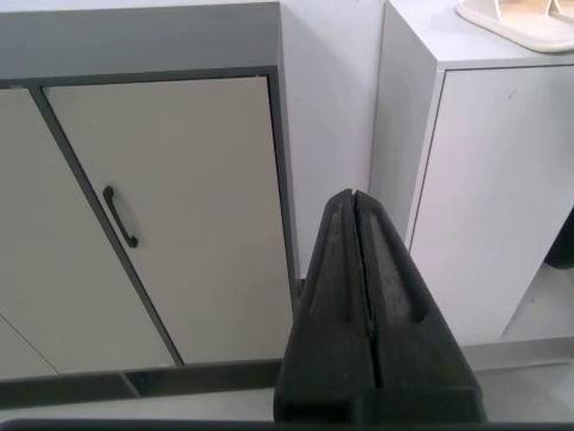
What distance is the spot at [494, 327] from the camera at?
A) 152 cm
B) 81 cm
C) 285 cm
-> B
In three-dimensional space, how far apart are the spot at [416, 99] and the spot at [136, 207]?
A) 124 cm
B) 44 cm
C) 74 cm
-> B
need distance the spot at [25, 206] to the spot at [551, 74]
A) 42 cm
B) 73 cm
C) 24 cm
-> B
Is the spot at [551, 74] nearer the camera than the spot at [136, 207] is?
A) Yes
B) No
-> A
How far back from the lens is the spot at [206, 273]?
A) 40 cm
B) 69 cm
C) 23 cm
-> B
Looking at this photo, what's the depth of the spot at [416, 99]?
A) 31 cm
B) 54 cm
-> B
